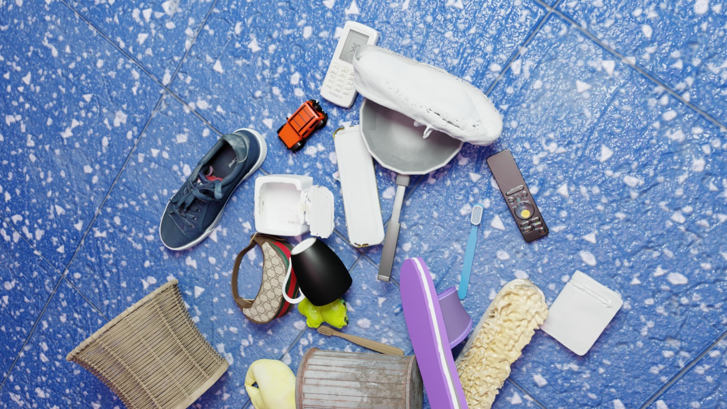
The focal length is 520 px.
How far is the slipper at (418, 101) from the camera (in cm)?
78.3
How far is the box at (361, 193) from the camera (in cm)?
89.0
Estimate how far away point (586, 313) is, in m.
0.802
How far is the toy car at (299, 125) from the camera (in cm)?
91.1
